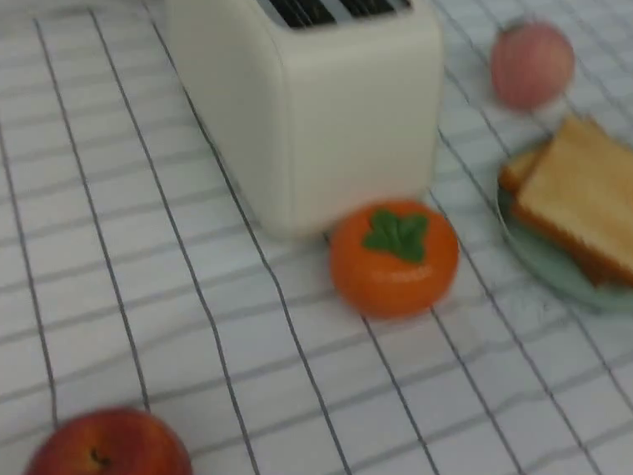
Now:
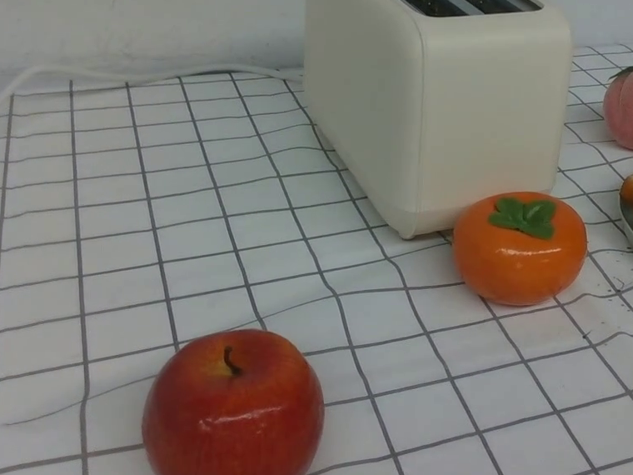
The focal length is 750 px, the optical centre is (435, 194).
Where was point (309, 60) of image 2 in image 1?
[173, 27]
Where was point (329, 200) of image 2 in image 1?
[205, 188]
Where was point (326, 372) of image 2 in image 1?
[202, 415]
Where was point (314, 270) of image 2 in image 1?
[190, 284]
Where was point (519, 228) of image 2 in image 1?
[392, 251]
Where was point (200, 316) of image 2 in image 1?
[75, 349]
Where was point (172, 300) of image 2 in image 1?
[46, 331]
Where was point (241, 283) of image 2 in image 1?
[114, 304]
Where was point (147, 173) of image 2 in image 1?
[9, 163]
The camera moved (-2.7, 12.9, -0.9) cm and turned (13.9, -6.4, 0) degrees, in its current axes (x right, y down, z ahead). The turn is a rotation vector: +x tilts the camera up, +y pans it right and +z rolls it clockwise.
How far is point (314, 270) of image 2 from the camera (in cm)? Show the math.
In image 1: (190, 284)
Lens distortion: small
With the camera's turn undone = (190, 284) rotated by (-13.9, 6.4, 0) degrees = (268, 472)
Disparity in y = 472 − 270 = 202 px
Pixels from centre = 472 − 194 = 278 px
Depth = (focal length × move down − pixels from centre × move ahead) / disparity = (750 × 12.9 − 278 × (-0.9)) / 202 = (9675 − (-250.2)) / 202 = 9925.2 / 202 = 49.1 cm
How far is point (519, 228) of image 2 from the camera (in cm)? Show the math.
In image 1: (392, 251)
Lens distortion: small
With the camera's turn undone = (392, 251) rotated by (-13.9, 6.4, 0) degrees = (476, 441)
Disparity in y = 441 − 228 = 213 px
Pixels from centre = 441 − 194 = 247 px
Depth = (focal length × move down − pixels from centre × move ahead) / disparity = (750 × 12.9 − 247 × (-0.9)) / 213 = (9675 − (-222.3)) / 213 = 9897.3 / 213 = 46.5 cm
